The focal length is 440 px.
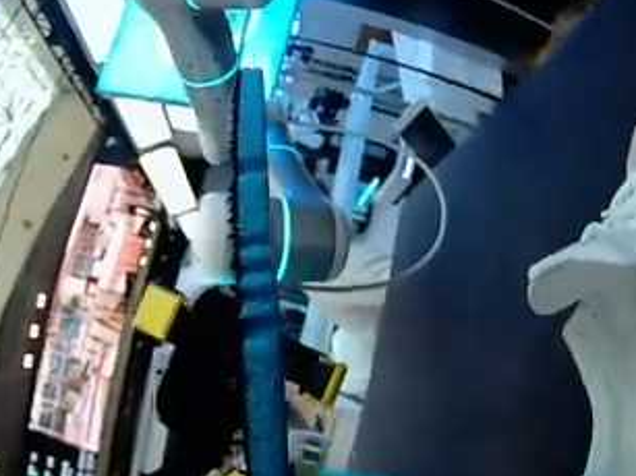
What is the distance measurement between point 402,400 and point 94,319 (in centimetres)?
622.2

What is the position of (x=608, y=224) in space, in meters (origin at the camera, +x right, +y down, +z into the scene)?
(0.179, -0.014, 0.228)

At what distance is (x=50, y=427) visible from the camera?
209.00 inches

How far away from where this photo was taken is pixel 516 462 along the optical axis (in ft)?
1.240

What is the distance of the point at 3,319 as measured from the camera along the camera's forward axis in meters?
4.719

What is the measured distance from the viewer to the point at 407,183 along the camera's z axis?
3269mm

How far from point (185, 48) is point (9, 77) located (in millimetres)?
5287

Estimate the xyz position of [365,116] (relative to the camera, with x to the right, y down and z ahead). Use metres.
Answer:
(0.282, -0.710, 2.489)

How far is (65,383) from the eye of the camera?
5.524 meters

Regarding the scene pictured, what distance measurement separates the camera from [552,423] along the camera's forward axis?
34.9 cm

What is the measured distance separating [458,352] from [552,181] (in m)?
0.282

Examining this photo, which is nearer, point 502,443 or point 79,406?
point 502,443

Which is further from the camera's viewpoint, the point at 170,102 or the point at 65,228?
the point at 65,228

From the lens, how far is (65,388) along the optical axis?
5.512 meters

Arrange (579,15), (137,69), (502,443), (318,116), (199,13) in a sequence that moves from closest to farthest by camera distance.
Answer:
1. (502,443)
2. (199,13)
3. (137,69)
4. (579,15)
5. (318,116)

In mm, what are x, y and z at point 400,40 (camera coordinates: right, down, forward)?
(472, -1112, 2249)

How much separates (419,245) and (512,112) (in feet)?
1.271

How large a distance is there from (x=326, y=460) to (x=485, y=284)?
7.299ft

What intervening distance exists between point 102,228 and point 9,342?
2233 millimetres

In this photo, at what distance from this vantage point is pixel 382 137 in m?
3.588

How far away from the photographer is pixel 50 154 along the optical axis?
5.311 m

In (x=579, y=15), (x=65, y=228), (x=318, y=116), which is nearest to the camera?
(x=579, y=15)

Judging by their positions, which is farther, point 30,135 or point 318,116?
point 30,135
